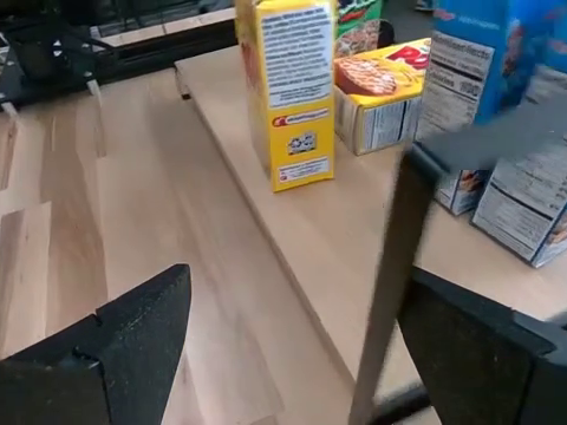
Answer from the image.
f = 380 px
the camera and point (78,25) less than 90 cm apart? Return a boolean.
True
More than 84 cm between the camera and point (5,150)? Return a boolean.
False
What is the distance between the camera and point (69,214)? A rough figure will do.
33 cm
